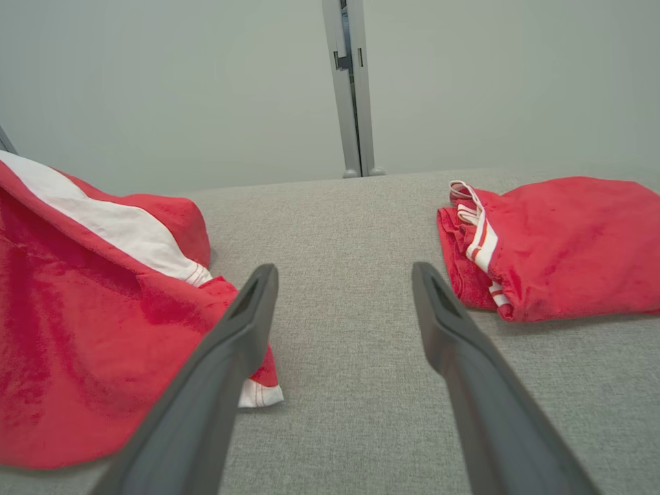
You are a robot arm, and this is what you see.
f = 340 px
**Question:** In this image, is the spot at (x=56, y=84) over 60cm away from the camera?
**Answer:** yes

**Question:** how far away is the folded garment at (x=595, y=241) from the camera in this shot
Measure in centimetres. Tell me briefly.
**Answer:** From the viewpoint of this photo, the folded garment at (x=595, y=241) is 25.4cm away.

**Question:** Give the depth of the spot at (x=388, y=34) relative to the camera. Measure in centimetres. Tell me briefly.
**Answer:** The depth of the spot at (x=388, y=34) is 68.0cm.

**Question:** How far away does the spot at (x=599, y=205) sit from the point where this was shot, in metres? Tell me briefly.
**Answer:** Looking through the camera, the spot at (x=599, y=205) is about 0.286m away.

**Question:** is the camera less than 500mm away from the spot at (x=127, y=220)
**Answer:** yes

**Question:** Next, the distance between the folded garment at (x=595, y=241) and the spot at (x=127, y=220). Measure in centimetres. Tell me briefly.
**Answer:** The Euclidean distance from the folded garment at (x=595, y=241) to the spot at (x=127, y=220) measures 38.0cm.

